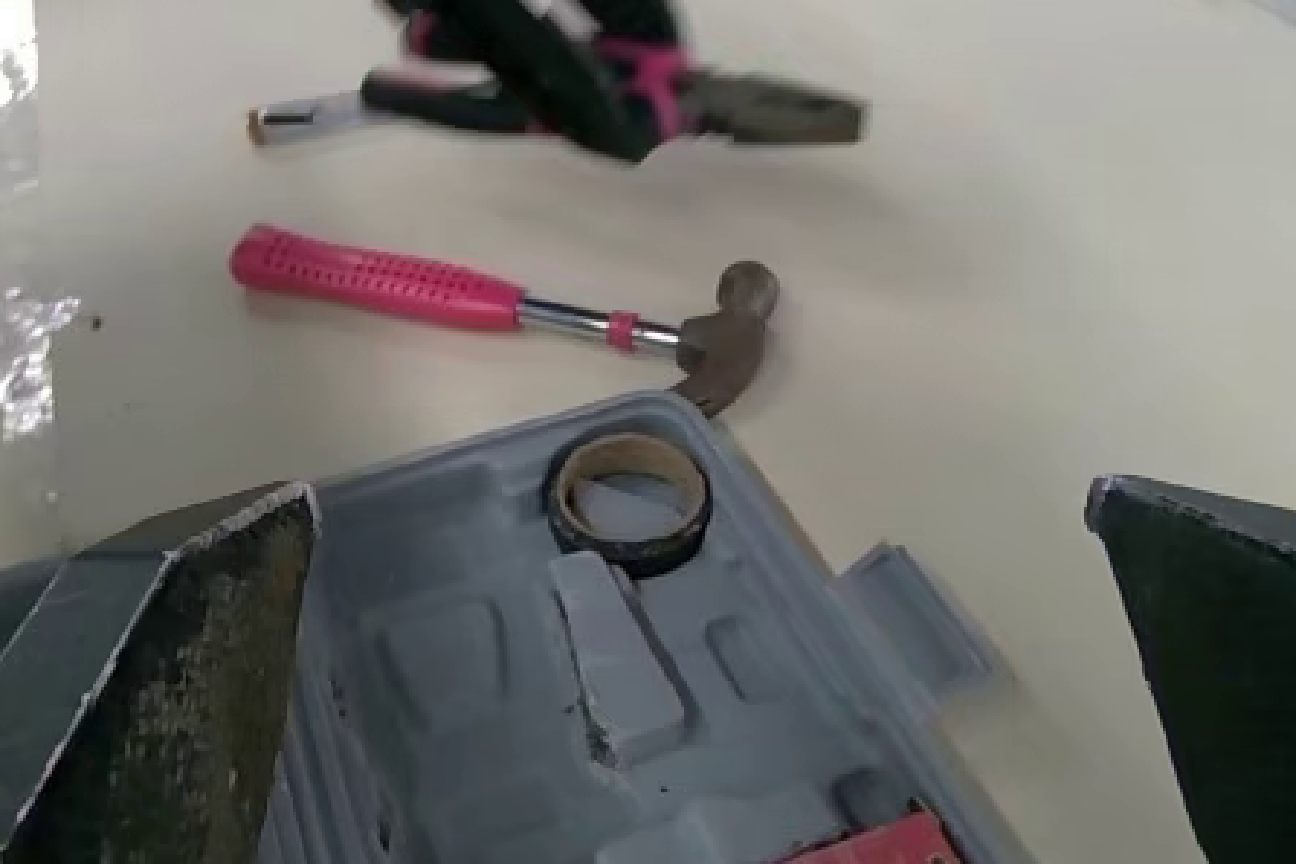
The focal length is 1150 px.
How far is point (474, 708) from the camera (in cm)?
26.7
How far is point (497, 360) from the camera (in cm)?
36.3
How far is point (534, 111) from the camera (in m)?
0.325
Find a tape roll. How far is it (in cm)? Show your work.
Location: (604, 456)
Opposite edges: (553, 469), (705, 532)
Apparent size = sqrt((705 - 553)^2 + (532 - 469)^2) = 165 px
Physical size: about 4.3 cm
Distance from the camera = focal length * physical size / apparent size = 1150 * 4.3 / 165 = 30.0 cm
